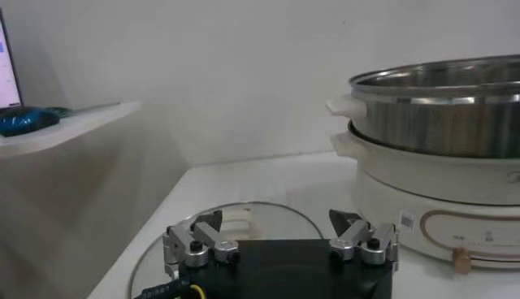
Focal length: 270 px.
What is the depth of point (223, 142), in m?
0.744
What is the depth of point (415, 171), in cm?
30.7
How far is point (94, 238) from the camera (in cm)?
86.9
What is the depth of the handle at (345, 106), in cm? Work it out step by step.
Real size ≈ 5.4 cm
Edges: (327, 106), (366, 106)
Size in pixels = 366 - 327 = 39 px
Distance = focal length × real size / size in pixels = 270 × 5.4 / 39 = 37.4 cm
